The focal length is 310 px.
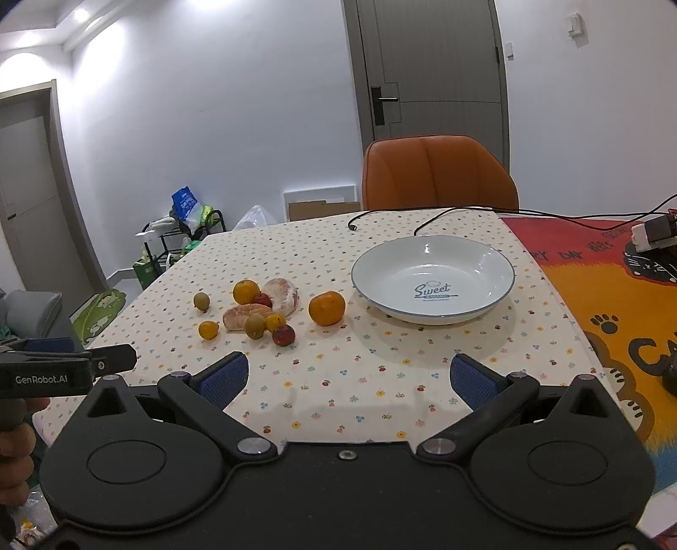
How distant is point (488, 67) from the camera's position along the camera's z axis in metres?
1.386

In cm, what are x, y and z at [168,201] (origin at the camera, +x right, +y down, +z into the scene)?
(-132.0, -57.6, 200.3)

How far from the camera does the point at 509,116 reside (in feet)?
4.878

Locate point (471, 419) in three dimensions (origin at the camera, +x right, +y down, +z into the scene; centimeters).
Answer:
(2.9, 3.3, 6.5)

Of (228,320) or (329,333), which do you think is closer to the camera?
(329,333)

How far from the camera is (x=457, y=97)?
1.516m

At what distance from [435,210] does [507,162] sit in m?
1.359

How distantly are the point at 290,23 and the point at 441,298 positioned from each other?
1875 mm

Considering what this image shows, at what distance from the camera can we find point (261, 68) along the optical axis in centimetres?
153.1

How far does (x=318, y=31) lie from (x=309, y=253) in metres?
1.619

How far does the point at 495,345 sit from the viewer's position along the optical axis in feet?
0.989

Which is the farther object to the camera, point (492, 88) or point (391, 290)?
point (492, 88)

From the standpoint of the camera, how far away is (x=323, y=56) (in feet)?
4.859

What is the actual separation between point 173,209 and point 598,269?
218.9 centimetres

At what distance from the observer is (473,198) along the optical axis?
32.94 inches

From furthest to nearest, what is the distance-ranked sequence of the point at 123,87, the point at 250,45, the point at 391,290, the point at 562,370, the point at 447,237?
the point at 123,87, the point at 250,45, the point at 447,237, the point at 391,290, the point at 562,370

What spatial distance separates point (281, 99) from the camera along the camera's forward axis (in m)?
1.628

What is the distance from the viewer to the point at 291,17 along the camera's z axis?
135.3 centimetres

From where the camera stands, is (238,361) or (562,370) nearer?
(238,361)

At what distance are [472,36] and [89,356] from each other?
2.053 meters

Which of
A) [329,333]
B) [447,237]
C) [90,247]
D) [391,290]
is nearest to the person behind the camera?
[329,333]

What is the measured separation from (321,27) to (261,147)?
2.757 feet

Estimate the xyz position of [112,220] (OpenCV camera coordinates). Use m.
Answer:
(-2.013, -0.508, 2.120)
